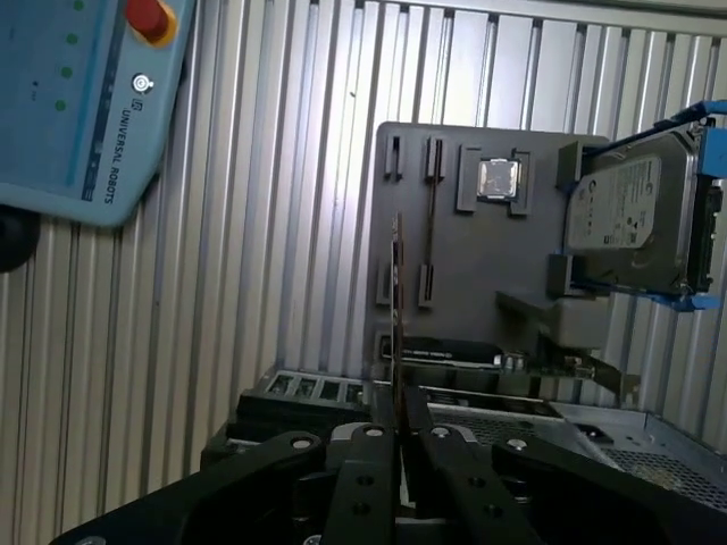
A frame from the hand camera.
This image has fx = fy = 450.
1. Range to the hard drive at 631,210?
The range from the camera to the hard drive at 631,210 is 298 millimetres.
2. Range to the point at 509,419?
The range from the camera to the point at 509,419 is 344 millimetres.
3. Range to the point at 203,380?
The range from the camera to the point at 203,380 is 414 millimetres.
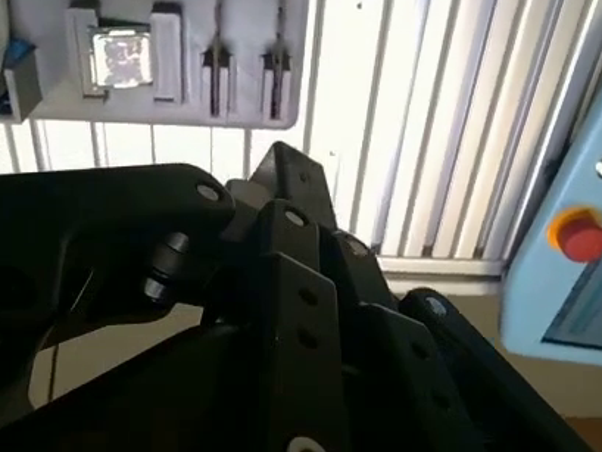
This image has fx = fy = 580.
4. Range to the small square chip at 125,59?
The range from the camera to the small square chip at 125,59 is 331 millimetres.
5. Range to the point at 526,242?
The range from the camera to the point at 526,242 is 414 millimetres.
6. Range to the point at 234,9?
The range from the camera to the point at 234,9 is 326 millimetres.
